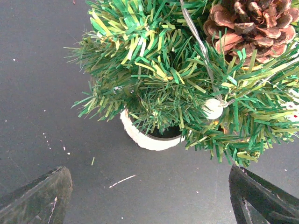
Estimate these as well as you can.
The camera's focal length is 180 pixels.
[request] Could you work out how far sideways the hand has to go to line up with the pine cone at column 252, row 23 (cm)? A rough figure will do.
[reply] 4 centimetres to the right
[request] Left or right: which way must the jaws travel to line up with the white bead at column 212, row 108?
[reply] right
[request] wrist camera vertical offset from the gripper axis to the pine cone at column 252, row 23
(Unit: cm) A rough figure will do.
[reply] 7 centimetres up
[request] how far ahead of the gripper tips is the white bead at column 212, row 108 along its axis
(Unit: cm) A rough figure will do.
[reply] 5 centimetres
